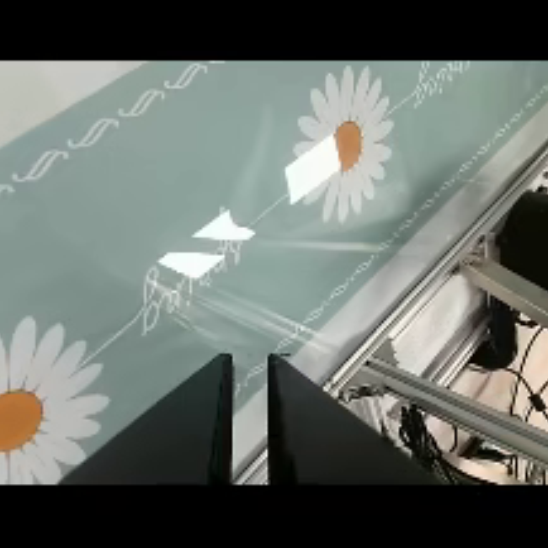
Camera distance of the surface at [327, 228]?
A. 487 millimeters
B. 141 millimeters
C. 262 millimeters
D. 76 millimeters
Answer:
A
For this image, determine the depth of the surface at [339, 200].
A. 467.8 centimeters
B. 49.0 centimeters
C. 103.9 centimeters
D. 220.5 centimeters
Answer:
B
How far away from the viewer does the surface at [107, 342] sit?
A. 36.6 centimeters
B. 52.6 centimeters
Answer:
A
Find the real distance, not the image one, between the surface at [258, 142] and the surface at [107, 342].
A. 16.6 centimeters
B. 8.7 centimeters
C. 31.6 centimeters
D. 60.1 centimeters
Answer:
A
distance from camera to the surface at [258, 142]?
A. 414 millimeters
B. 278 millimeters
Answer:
A
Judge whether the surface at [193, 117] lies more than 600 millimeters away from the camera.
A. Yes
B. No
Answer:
B
